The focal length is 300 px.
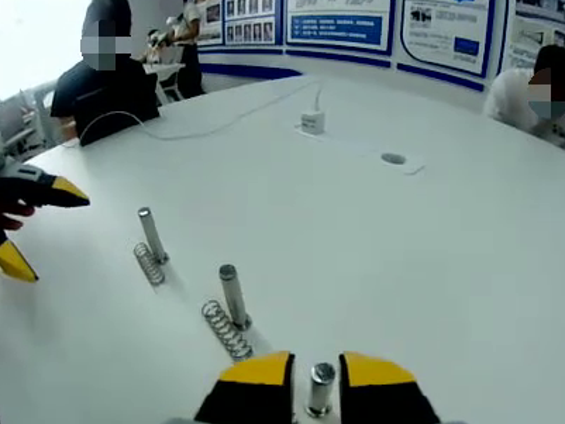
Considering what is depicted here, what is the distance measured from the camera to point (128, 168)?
17.80 inches

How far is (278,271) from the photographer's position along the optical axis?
0.847 feet

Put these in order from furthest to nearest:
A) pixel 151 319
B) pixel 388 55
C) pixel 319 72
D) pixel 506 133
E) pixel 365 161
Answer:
pixel 319 72
pixel 388 55
pixel 506 133
pixel 365 161
pixel 151 319

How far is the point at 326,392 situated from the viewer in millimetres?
126

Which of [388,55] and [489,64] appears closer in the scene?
[489,64]

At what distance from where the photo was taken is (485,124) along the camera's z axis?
0.66 meters

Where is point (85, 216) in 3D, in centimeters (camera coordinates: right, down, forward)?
(-27.0, 0.5, 34.0)

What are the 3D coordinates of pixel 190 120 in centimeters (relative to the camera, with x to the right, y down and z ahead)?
(-21.8, -21.2, 64.9)

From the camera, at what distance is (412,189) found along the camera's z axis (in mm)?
368

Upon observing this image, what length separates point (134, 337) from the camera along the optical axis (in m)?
0.20

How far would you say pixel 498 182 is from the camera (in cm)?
38.7

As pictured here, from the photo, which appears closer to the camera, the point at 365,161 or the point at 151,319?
the point at 151,319

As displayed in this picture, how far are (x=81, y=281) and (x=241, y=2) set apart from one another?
3.65 meters

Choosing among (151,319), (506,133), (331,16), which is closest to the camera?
(151,319)

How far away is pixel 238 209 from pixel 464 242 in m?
0.26

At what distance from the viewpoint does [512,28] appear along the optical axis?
3.869 feet

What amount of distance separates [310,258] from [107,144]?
55.5 cm

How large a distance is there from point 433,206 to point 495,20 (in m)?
1.92

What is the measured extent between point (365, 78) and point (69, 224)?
7.993 ft

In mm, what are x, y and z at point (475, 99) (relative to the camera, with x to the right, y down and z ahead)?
(1318, -801, 1639)

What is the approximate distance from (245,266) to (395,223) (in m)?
0.17

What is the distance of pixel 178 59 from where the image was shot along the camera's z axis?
7.098ft

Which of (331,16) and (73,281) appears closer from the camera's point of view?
(73,281)
